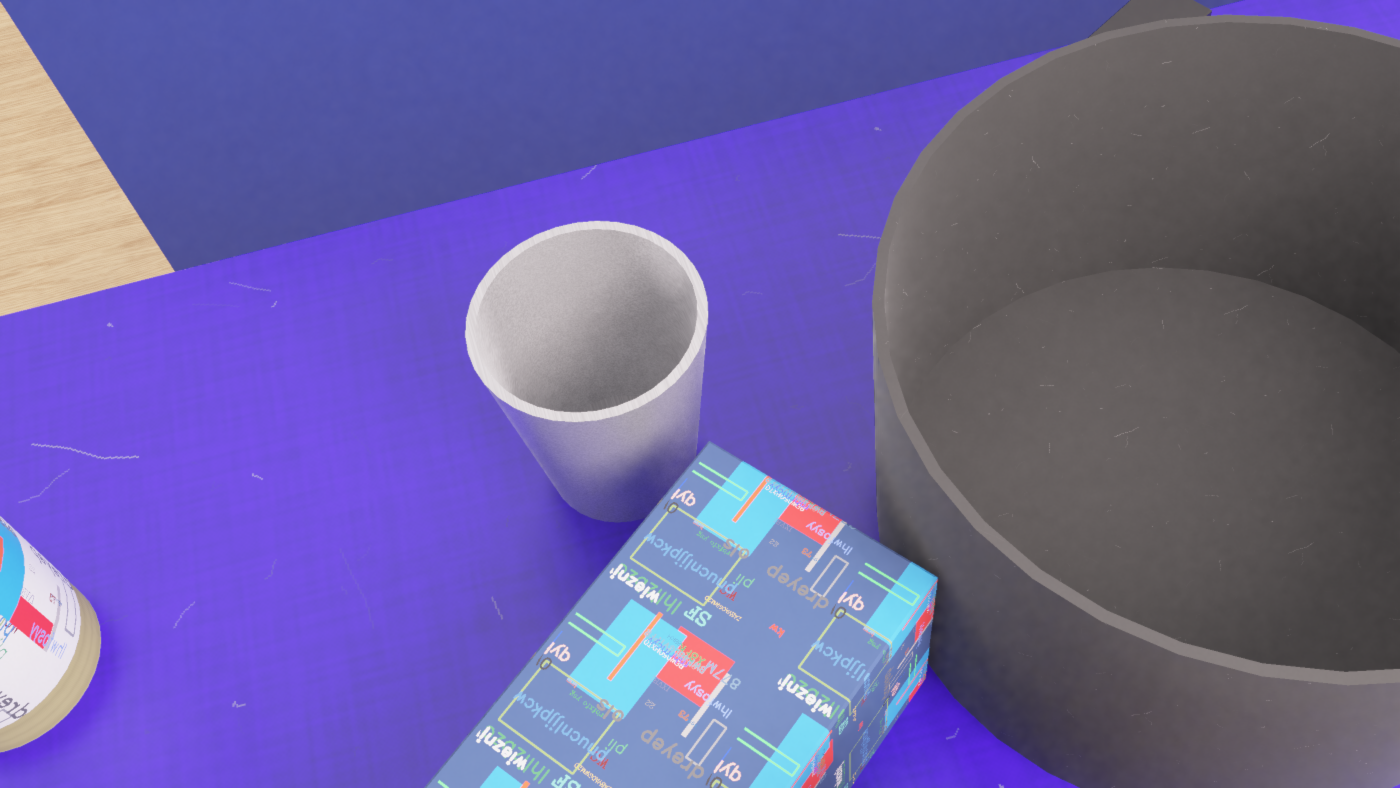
What's the camera depth reading for the spot at pixel (1110, 418)?
47.6 centimetres
Say whether the cup at (596, 353) is located less than 30 centimetres from the camera that shot this. Answer yes or no.
No
Of the spot at pixel (1050, 237) and the spot at pixel (7, 575), which is a longer way from the camera?
The spot at pixel (1050, 237)
So how far away from us is the spot at pixel (1216, 701) in this picture?
33.1 centimetres
From this vantage point, how far off is the spot at pixel (885, 502)?
41.7 centimetres
Camera distance of the spot at pixel (873, 233)?
52.9 centimetres
